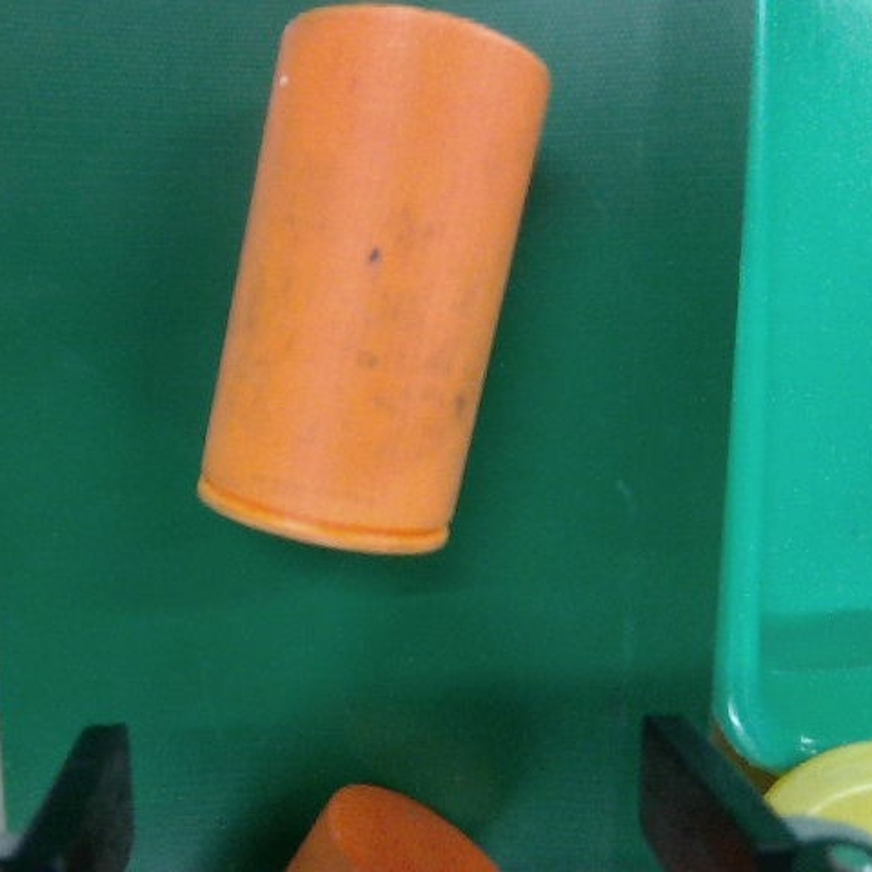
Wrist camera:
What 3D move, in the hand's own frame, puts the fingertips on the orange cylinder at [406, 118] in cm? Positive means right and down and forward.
[0.2, -10.9, -2.0]
